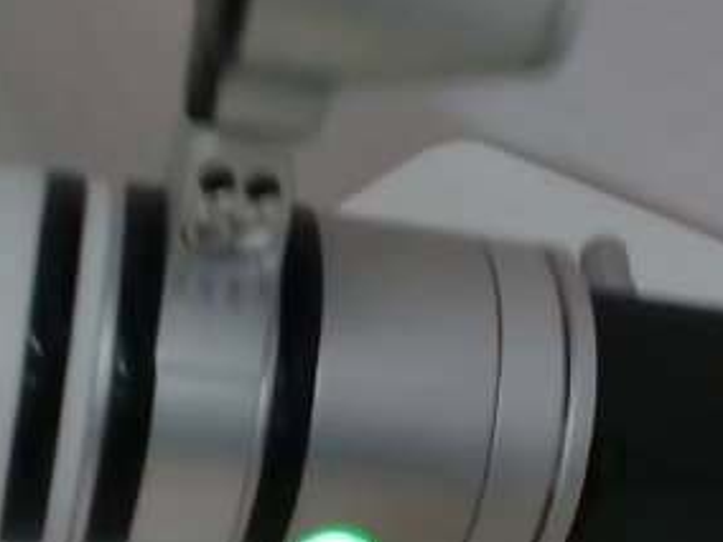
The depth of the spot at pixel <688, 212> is 646 millimeters.
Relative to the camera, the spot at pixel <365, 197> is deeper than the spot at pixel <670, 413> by 506 millimeters.
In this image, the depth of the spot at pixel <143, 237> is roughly 234 millimeters.
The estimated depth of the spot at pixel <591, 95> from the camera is 645 millimeters.
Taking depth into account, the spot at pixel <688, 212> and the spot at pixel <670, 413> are 410 millimeters apart.
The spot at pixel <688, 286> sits 618 millimeters from the camera.
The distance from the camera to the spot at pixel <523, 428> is 240 millimeters.
